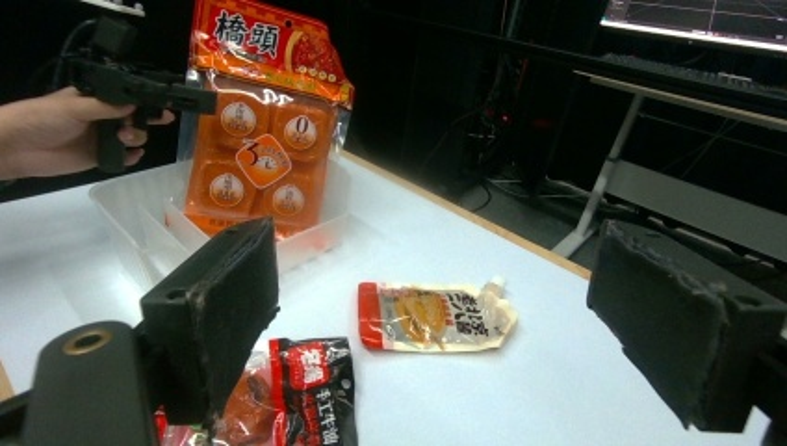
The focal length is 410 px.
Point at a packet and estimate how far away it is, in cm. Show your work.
Pixel: (416, 318)
Edge pixels: (358, 319), (514, 313)
Size in the image = √((514 − 358)² + (319 − 313)²) = 156 px
Actual size ≈ 16.0 cm
Distance from the camera = focal length × actual size / size in the image = 410 × 16.0 / 156 = 42.1 cm
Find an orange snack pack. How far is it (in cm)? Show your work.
Pixel: (266, 62)
Edge pixels: (203, 116), (346, 123)
Size in the image = √((346 − 203)² + (123 − 116)²) = 143 px
Actual size ≈ 15.8 cm
Distance from the camera = focal length × actual size / size in the image = 410 × 15.8 / 143 = 45.3 cm
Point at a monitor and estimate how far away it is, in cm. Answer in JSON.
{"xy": [745, 23], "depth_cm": 120.6}
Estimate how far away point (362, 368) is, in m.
0.354
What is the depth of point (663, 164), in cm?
167.7
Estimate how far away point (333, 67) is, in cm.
47.2
